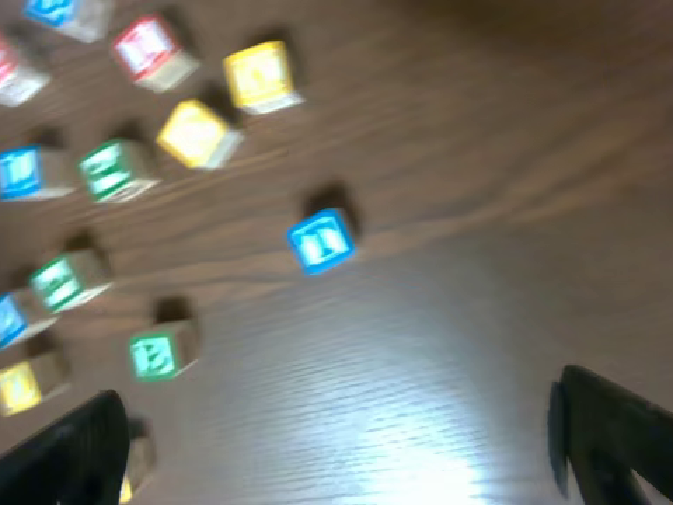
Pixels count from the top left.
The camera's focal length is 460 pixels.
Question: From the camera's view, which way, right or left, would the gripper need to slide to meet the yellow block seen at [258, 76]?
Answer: left

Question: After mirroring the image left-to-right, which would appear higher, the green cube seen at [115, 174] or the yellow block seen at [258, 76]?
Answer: the yellow block

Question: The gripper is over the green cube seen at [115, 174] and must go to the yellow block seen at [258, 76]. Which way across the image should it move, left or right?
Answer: right

